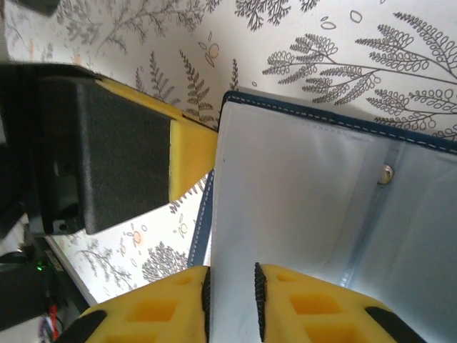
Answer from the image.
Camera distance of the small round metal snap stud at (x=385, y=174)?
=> Roughly 99 millimeters.
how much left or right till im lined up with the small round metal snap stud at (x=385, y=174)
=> Right by 55 millimeters.
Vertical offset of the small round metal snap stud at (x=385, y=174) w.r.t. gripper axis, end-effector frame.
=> Up by 29 millimeters.
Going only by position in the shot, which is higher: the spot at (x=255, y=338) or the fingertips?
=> The fingertips.
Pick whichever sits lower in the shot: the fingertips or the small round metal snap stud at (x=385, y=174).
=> The fingertips.
